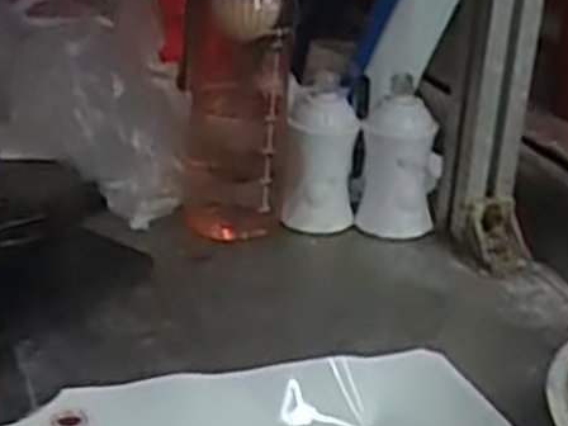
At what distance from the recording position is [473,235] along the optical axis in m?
0.744

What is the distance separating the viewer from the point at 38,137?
0.811 metres

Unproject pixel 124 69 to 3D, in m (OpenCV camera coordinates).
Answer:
(-0.144, -0.130, 0.884)

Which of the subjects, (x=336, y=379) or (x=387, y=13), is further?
(x=387, y=13)

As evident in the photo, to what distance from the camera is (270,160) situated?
743mm

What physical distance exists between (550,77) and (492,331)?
1.143ft

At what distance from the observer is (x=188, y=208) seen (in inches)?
29.63

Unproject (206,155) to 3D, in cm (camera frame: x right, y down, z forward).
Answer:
(-6.0, -4.4, 75.1)

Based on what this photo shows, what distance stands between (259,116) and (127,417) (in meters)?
0.311

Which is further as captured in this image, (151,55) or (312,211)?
(151,55)

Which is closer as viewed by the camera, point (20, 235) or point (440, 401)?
point (440, 401)

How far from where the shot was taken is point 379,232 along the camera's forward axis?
76.0 centimetres

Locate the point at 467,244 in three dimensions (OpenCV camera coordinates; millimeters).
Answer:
(137, 23, 743)

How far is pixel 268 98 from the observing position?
2.361ft

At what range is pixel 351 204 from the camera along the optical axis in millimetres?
794

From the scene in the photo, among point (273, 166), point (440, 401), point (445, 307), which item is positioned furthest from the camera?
point (273, 166)

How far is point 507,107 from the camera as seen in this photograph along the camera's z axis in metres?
0.722

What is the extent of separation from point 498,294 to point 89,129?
347 millimetres

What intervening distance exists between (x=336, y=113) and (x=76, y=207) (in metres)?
0.219

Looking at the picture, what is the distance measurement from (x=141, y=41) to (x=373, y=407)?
449 millimetres

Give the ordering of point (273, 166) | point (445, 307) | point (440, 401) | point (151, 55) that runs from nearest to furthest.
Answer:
point (440, 401), point (445, 307), point (273, 166), point (151, 55)

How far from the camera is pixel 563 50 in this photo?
0.934 m

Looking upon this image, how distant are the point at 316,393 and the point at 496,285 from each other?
217 mm
